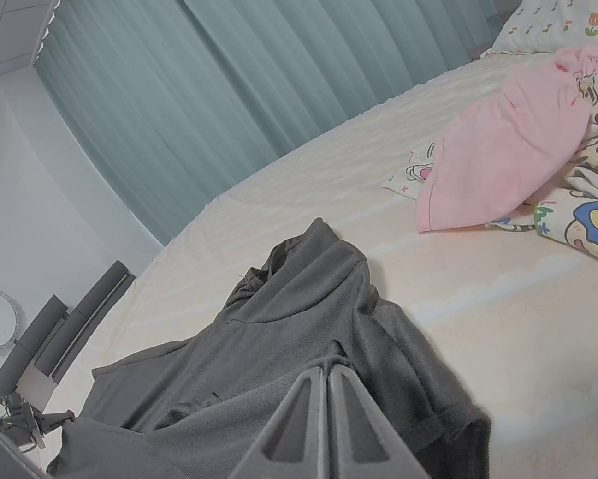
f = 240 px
Determine whether point (240, 97) is positioned at a distance of less than 210 cm from the camera.
Yep
Determine whether point (154, 152) is positioned at a distance of less than 300 cm from the camera.
Yep
Determine whether point (456, 235) is positioned at a distance of less than 10 cm from the camera.
Nope
Determine whether point (421, 263) is positioned at a distance of less than 10 cm from the camera.
Nope
Determine whether point (245, 113) is positioned at a distance of less than 300 cm from the camera.
Yep
Determine whether point (364, 273) is positioned at a distance of less than 22 cm from the camera.
Yep
How long would a straight line from point (421, 263) to point (456, 235) be (centimeters)? No need to be exact.
~4 cm
Give me the range from the camera to point (360, 52). Use centimeters. No need to be exact.
~105 cm
